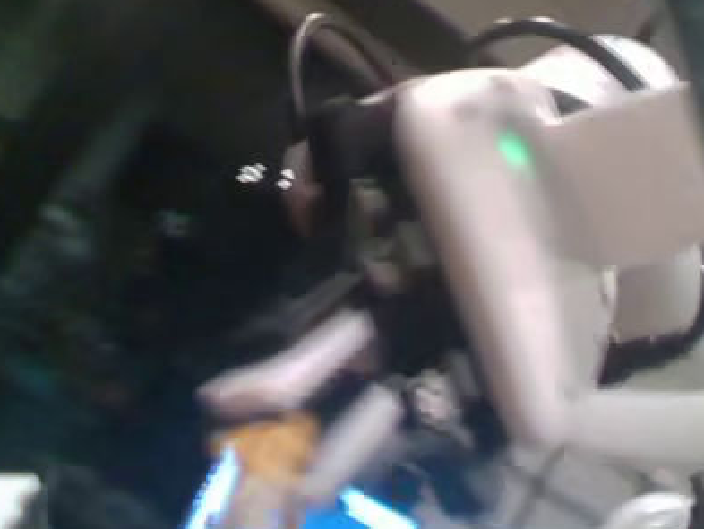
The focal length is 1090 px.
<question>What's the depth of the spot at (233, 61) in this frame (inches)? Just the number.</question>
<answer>113.1</answer>
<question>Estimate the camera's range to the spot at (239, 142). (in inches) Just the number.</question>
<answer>114.5</answer>
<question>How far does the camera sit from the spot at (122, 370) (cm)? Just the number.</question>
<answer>284.7</answer>
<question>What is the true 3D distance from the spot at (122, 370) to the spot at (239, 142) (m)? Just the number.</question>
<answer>0.662</answer>
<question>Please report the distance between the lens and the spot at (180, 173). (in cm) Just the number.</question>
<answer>287.9</answer>
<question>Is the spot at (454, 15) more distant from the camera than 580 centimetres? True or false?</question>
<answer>False.</answer>
